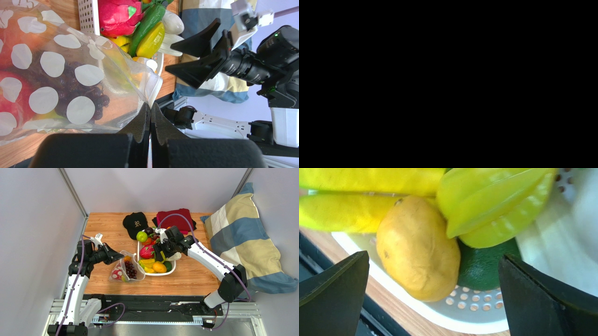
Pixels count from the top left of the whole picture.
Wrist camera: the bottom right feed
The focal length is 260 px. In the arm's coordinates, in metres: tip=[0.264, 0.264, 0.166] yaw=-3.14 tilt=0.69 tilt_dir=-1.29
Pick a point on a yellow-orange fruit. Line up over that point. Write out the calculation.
Yellow-orange fruit: at (417, 249)
Where the gripper would land: (447, 234)
Offset right in the picture ≈ -0.020 m
Offset up in the picture ≈ -0.009 m
Picture right, in the arm's axes = (cos(yaw), sin(yaw)) = (cos(-3.14), sin(-3.14)) = (-1.000, -0.002)
Picture up, in the arm's axes = (-sin(yaw), cos(yaw)) = (0.002, -1.000)
Move = offset right × picture right + offset up × picture up = -0.020 × (-1.000, -0.002) + (-0.009) × (0.002, -1.000) = (0.020, 0.009) m
New position = tip + move = (0.264, 0.264) + (0.020, 0.009) = (0.284, 0.273) m
Distance to move = √(0.020² + 0.009²) = 0.022 m
Lined up before the move (within 0.02 m)? 0.022 ≥ 0.02, so no
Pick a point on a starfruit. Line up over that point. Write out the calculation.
Starfruit: at (493, 196)
Where the gripper would land: (447, 234)
Offset right in the picture ≈ 0.032 m
Offset up in the picture ≈ 0.033 m
Picture right, in the arm's axes = (cos(yaw), sin(yaw)) = (cos(-3.14), sin(-3.14)) = (-1.000, -0.002)
Picture up, in the arm's axes = (-sin(yaw), cos(yaw)) = (0.002, -1.000)
Move = offset right × picture right + offset up × picture up = 0.032 × (-1.000, -0.002) + 0.033 × (0.002, -1.000) = (-0.032, -0.033) m
New position = tip + move = (0.264, 0.264) + (-0.032, -0.033) = (0.232, 0.231) m
Distance to move = √((-0.032)² + (-0.033)²) = 0.046 m
Lined up before the move (within 0.02 m)? 0.046 ≥ 0.02, so no
